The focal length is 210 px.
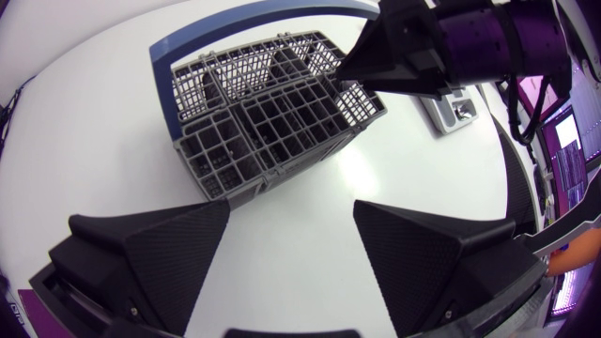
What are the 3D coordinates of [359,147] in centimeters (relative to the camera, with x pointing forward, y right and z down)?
(34.6, 11.4, -0.9)

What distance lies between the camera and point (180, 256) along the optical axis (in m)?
0.065

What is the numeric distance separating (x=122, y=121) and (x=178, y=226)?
0.320m

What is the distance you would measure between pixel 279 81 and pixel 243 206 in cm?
16.4

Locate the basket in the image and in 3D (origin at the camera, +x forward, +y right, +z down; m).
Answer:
(272, 122), at (0.191, -0.017, -0.028)

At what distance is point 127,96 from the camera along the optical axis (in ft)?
0.928

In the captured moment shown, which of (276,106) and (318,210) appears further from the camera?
(318,210)

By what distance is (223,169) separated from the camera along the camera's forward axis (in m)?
0.160

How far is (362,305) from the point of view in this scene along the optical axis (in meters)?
0.249

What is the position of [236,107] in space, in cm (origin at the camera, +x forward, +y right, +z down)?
(18.9, -5.1, -4.2)

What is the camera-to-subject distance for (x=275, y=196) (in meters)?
0.285

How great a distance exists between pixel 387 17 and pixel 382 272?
0.146 metres

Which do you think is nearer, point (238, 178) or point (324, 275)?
point (238, 178)

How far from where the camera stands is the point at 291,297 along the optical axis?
9.34 inches

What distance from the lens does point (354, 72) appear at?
0.146m

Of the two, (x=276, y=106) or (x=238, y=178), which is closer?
(x=238, y=178)

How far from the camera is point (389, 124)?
1.262 ft

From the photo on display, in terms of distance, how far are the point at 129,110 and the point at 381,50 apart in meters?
0.367
